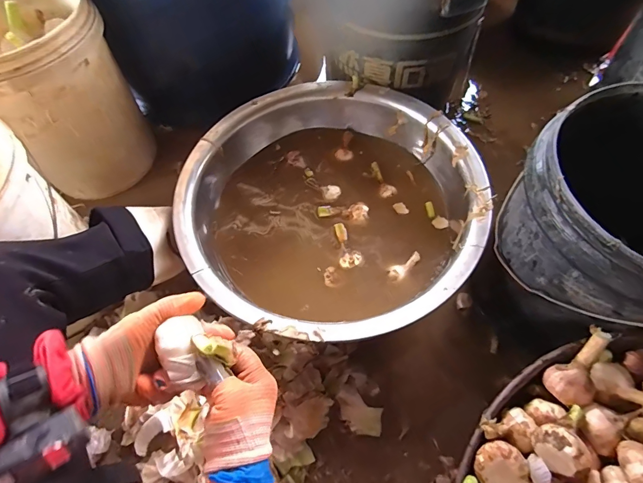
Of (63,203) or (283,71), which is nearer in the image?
(63,203)

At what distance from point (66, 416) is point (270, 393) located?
17.5 cm

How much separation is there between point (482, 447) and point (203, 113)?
3.605 ft

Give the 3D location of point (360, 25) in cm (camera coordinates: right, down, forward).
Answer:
(7.9, -43.5, 73.7)

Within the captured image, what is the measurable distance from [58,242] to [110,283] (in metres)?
0.089

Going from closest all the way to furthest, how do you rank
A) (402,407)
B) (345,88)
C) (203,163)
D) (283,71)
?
(402,407), (203,163), (345,88), (283,71)

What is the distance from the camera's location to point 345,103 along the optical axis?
2.722ft

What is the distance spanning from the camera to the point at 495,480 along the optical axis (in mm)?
423

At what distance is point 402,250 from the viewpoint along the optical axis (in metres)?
0.712

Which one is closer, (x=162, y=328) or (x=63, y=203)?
(x=162, y=328)

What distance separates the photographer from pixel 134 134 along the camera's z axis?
881 millimetres

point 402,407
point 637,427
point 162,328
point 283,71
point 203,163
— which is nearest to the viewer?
point 162,328

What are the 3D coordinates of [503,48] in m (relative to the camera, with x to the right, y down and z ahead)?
(0.648, -0.688, 1.303)

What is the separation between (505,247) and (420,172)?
0.928 ft

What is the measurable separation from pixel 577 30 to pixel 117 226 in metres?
1.364

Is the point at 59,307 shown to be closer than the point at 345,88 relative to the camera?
Yes

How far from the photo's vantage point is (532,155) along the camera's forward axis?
0.488 metres

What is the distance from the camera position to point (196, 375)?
0.380 meters

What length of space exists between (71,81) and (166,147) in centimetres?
34.9

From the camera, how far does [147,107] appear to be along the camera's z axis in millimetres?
1053

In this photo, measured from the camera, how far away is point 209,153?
749 millimetres

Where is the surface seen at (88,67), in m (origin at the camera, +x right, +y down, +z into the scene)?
(-0.439, -0.328, 0.690)

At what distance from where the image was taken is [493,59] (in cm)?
135.0
